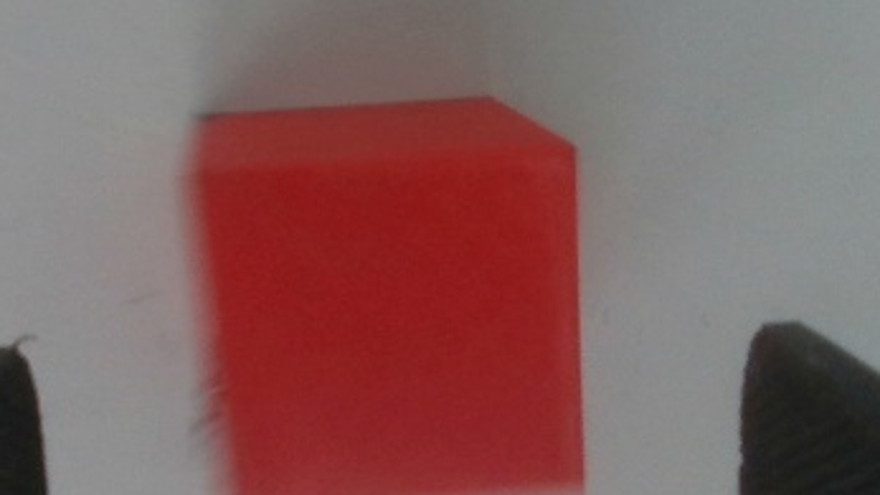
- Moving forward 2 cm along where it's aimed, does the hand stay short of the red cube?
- Yes
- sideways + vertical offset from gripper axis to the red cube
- Left 0.1 cm / up 0.4 cm
